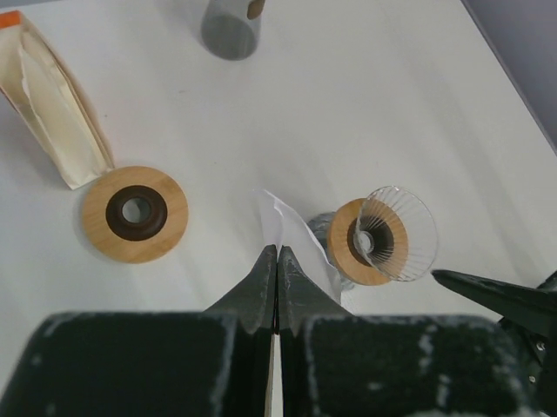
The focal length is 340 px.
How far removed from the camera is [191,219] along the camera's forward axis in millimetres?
434

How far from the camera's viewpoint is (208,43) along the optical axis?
0.50 m

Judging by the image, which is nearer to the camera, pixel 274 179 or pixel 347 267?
pixel 347 267

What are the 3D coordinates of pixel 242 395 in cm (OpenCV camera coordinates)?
(-0.6, 2.8, 5.1)

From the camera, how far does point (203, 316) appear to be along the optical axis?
35 millimetres

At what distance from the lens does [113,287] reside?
388mm

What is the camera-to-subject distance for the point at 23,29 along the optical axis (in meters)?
0.31

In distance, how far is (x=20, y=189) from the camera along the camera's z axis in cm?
38.4

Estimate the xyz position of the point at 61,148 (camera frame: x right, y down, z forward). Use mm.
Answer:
(-233, -66, 356)

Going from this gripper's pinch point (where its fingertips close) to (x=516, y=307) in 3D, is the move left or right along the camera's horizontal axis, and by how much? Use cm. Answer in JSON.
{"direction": "right", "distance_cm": 12.1}

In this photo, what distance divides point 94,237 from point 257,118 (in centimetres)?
26.9

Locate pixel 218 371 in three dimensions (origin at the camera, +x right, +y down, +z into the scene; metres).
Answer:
(-0.006, 0.016, 0.033)

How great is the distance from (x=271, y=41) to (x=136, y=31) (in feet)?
0.67

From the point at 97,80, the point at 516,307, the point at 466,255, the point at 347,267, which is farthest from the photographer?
the point at 466,255

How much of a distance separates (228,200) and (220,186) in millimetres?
22

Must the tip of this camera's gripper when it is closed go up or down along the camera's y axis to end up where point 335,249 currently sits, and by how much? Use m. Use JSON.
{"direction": "down", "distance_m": 0.024}

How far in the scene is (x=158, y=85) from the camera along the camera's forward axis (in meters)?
0.47

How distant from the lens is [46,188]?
1.289ft

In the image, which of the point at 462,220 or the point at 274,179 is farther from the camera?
the point at 462,220

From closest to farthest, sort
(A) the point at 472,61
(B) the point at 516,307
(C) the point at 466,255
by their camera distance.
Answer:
(B) the point at 516,307 → (C) the point at 466,255 → (A) the point at 472,61

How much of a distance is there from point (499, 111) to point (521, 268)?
311 millimetres

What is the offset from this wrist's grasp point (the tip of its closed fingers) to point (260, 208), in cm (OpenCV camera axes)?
(-2.7, -2.2, 31.6)

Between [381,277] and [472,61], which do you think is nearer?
[381,277]

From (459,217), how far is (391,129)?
0.616 ft

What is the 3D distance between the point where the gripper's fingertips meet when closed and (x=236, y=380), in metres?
0.11

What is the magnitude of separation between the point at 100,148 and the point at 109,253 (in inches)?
4.79

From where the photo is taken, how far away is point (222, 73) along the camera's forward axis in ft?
1.65
